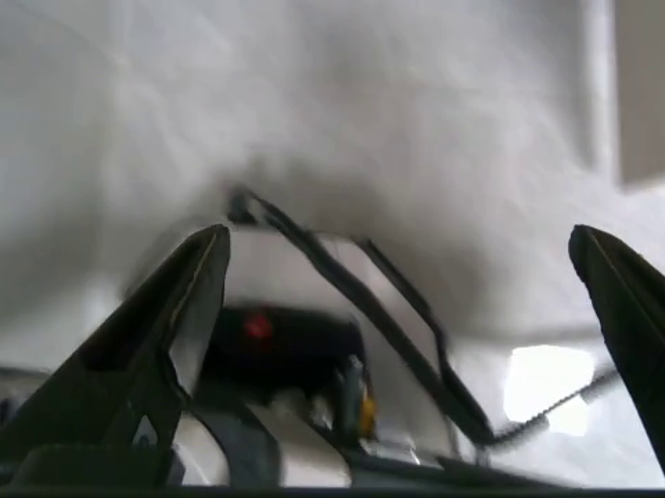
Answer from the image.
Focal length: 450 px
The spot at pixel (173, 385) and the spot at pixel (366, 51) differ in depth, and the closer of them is the spot at pixel (173, 385).
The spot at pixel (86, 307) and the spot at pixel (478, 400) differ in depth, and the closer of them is the spot at pixel (478, 400).
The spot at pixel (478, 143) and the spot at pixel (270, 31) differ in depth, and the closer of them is the spot at pixel (478, 143).
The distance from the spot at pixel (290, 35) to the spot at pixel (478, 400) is sixty-eight centimetres.
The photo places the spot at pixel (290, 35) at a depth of seventy-nine centimetres.
